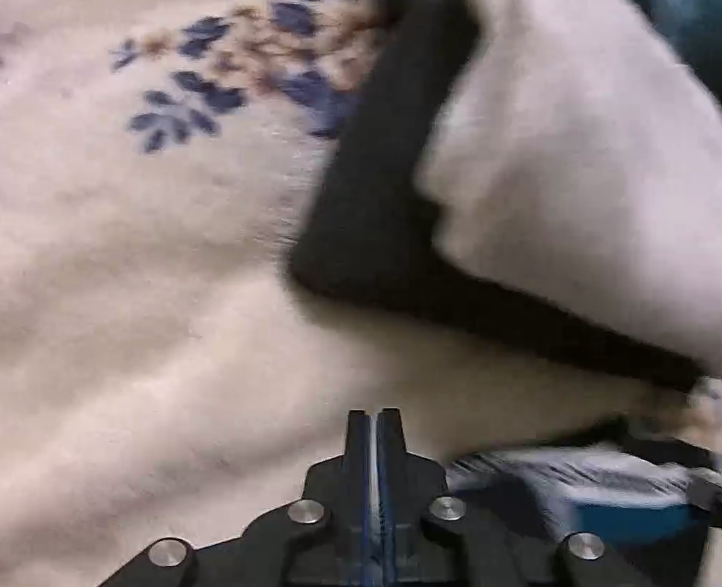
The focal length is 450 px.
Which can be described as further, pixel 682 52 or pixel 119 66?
pixel 682 52

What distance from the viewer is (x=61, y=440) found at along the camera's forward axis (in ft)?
0.42

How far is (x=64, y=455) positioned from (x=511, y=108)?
0.20 m

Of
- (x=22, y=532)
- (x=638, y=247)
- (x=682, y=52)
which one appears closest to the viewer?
(x=22, y=532)

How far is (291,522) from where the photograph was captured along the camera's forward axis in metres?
0.08

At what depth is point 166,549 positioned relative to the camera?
0.07m

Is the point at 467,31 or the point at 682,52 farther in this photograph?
the point at 682,52

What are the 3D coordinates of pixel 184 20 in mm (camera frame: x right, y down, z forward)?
(-96, -148, 193)

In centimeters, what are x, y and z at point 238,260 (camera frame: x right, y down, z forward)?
(-5.0, -1.3, 17.6)

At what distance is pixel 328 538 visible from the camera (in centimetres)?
7.7

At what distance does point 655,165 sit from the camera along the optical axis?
0.16 metres

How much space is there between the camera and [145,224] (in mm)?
164

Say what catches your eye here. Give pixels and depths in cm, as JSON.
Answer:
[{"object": "folded white cloth", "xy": [595, 161], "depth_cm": 14.3}]

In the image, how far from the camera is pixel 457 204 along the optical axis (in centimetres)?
16.0

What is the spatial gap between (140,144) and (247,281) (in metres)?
0.08

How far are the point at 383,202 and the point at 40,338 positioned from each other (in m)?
0.14

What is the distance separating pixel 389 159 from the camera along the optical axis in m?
0.17

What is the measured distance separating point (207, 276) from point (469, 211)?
105 millimetres
